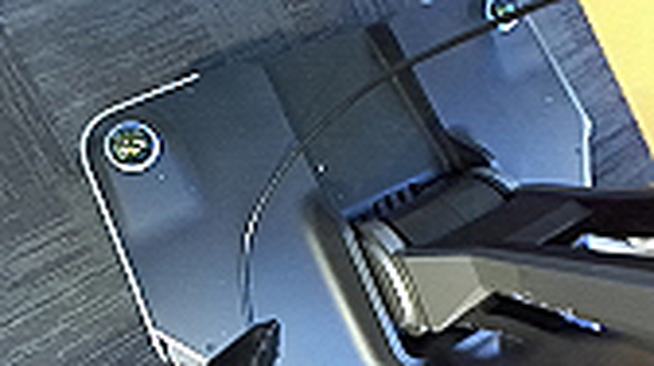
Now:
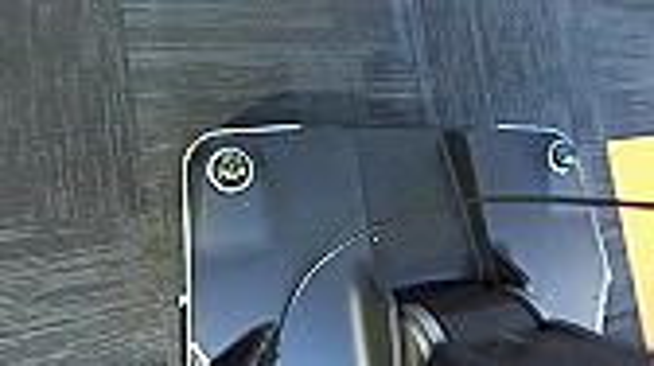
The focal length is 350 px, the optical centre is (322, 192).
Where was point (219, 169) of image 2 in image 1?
[117, 149]
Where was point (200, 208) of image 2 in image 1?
[113, 193]
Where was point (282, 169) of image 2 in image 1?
[191, 126]
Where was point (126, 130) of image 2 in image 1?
[48, 144]
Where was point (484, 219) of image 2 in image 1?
[433, 108]
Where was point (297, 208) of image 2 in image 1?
[221, 162]
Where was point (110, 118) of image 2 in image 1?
[26, 138]
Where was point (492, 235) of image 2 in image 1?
[444, 122]
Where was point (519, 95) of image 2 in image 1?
out of view
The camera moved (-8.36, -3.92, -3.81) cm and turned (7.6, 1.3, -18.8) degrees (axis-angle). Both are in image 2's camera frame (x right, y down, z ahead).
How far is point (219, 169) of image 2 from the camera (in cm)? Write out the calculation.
In image 1: (117, 149)
Lens distortion: small
With the camera's turn undone = (117, 149) rotated by (-7.6, -1.3, 18.8) degrees = (128, 130)
Parallax in x = 128 − 219 = -91 px
Pixels from centre = 128 − 322 = -194 px
Depth = (focal length × move right − pixels from centre × move ahead) ÷ parallax = (350 × (-8.36) − (-194) × (-3.81)) ÷ (-91) = (-2926 − 739.14) ÷ (-91) = -3665.14 ÷ (-91) = 40.3 cm
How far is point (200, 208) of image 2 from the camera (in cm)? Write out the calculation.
In image 1: (113, 193)
Lens distortion: small
With the camera's turn undone = (113, 193) rotated by (-7.6, -1.3, 18.8) degrees = (106, 169)
Parallax in x = 106 − 200 = -94 px
Pixels from centre = 106 − 322 = -216 px
Depth = (focal length × move right − pixels from centre × move ahead) ÷ parallax = (350 × (-8.36) − (-216) × (-3.81)) ÷ (-94) = (-2926 − 822.96) ÷ (-94) = -3748.96 ÷ (-94) = 39.9 cm
